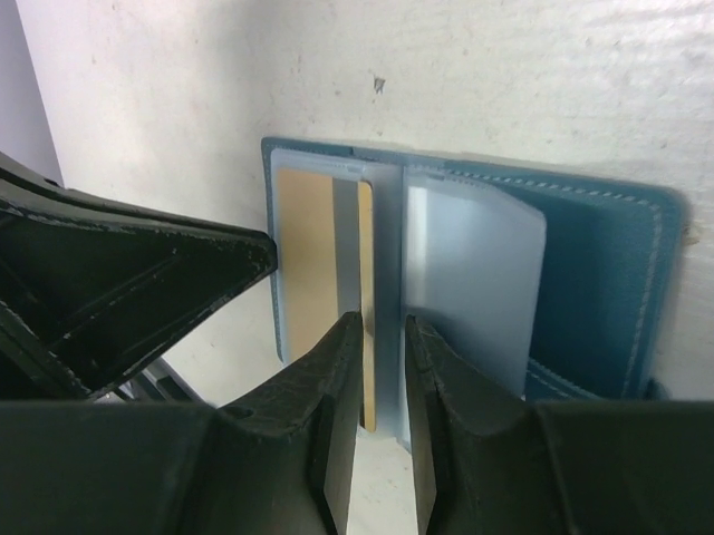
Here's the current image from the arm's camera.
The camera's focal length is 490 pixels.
**Question:** Quick one: the spot at pixel (577, 62) or the spot at pixel (153, 346), which is farther out from the camera?
A) the spot at pixel (577, 62)
B) the spot at pixel (153, 346)
**Answer:** B) the spot at pixel (153, 346)

**Question:** i need the depth for the spot at pixel (17, 215)
A) 6 centimetres
B) 4 centimetres
C) 9 centimetres
D) 15 centimetres
**Answer:** D) 15 centimetres

**Question:** Which is closer: the spot at pixel (616, 94), the spot at pixel (67, 110)?
A) the spot at pixel (67, 110)
B) the spot at pixel (616, 94)
**Answer:** B) the spot at pixel (616, 94)

**Question:** How far from the spot at pixel (17, 215) is the spot at pixel (372, 402)?
A) 24 centimetres
B) 12 centimetres
C) 6 centimetres
**Answer:** B) 12 centimetres

**Question:** Is the spot at pixel (372, 402) at a shallower depth than the spot at pixel (310, 378)?
A) Yes
B) No
**Answer:** B) No

